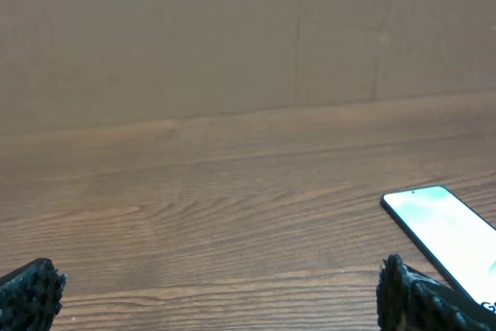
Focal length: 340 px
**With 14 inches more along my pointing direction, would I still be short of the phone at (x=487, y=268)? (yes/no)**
No.

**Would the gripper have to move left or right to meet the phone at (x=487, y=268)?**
Right.

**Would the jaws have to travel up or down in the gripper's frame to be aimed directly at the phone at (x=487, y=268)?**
Down.

